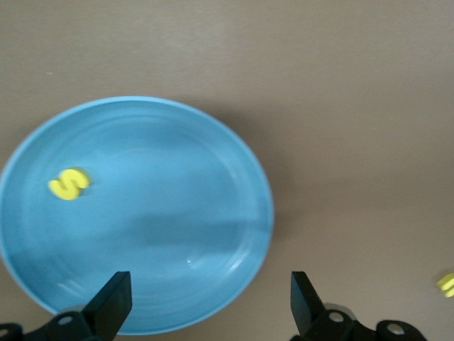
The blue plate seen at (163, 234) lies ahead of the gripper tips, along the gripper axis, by 2.6 inches.
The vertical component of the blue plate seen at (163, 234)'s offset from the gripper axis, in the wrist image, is 0.2 inches up.
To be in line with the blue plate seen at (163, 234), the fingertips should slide 1.8 inches to the left.
